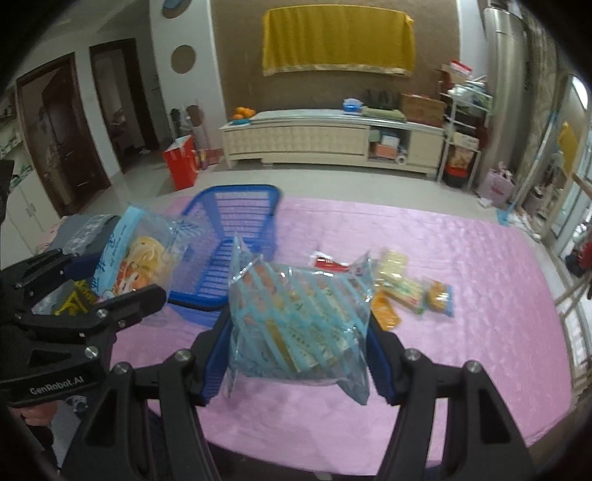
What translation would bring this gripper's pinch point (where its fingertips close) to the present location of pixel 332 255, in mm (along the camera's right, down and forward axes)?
(70, -28, 320)

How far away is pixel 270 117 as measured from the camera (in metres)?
1.479

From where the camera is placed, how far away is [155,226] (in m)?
0.134

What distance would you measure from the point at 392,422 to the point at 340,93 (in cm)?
199.3

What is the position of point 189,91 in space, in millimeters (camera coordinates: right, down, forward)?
(-1019, -1512, 1570)

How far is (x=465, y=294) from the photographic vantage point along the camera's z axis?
350 millimetres

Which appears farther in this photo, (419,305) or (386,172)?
(386,172)

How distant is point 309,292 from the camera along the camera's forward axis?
0.098 m

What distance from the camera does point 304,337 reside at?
0.289 feet

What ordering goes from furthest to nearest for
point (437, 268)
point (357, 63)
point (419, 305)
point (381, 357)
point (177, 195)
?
point (177, 195), point (357, 63), point (437, 268), point (419, 305), point (381, 357)

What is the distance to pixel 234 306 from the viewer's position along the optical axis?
0.321 feet

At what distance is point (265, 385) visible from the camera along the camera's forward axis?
0.923 feet

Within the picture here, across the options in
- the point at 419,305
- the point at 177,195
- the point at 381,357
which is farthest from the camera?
the point at 177,195

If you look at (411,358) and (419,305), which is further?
(419,305)

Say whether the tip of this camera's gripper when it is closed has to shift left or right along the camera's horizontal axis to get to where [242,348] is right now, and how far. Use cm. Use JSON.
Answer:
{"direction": "left", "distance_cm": 2.4}

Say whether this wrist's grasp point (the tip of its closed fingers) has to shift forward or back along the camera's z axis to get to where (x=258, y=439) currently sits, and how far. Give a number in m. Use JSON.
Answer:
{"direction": "forward", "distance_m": 0.093}

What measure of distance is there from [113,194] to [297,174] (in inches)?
85.44

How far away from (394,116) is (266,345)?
5.593 ft

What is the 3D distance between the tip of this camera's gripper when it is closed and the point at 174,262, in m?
0.089

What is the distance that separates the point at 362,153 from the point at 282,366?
1710 millimetres

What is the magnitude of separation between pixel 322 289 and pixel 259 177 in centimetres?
167.2

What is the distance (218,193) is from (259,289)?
38.8cm

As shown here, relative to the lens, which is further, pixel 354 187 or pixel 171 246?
pixel 354 187

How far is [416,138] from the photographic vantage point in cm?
133.1

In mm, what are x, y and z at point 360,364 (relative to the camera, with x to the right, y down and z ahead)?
(27, 48, 86)

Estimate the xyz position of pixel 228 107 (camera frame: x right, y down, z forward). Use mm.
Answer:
(-643, -1348, 1740)

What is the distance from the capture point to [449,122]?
115.0cm
